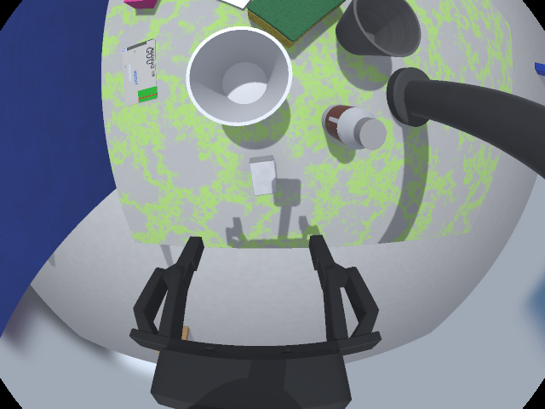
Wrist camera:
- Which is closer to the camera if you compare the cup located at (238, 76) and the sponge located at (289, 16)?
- The sponge
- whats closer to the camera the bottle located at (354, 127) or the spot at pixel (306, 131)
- The bottle located at (354, 127)
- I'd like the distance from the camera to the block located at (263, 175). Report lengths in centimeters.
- 24.5 centimetres
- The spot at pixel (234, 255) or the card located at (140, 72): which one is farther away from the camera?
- The spot at pixel (234, 255)
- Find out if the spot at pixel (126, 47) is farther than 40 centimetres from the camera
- Nope
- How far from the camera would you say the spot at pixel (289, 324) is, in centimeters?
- 172.0 centimetres
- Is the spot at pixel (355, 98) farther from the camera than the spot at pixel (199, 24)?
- Yep
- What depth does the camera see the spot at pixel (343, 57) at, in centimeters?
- 19.7 centimetres
